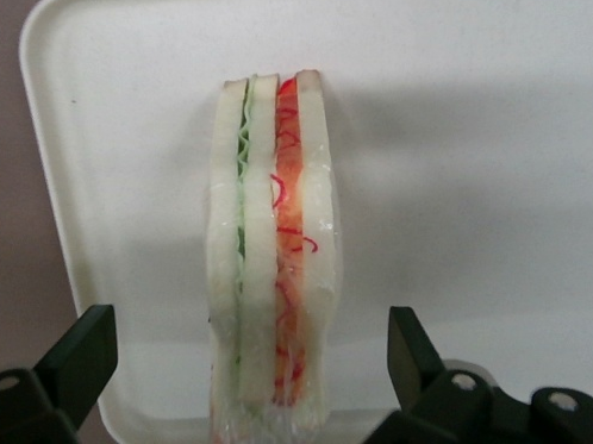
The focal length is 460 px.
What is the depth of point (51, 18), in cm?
21.5
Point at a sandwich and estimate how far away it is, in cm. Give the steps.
Location: (274, 252)
Edges: (206, 260), (341, 256)
Span in pixels = √((341 − 206)² + (260 − 256)²) = 135 px
True span ≈ 4.9 cm
Distance from the camera = focal length × true span / span in pixels = 460 × 4.9 / 135 = 16.7 cm
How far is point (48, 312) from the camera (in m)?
0.27
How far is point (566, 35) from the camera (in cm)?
21.7
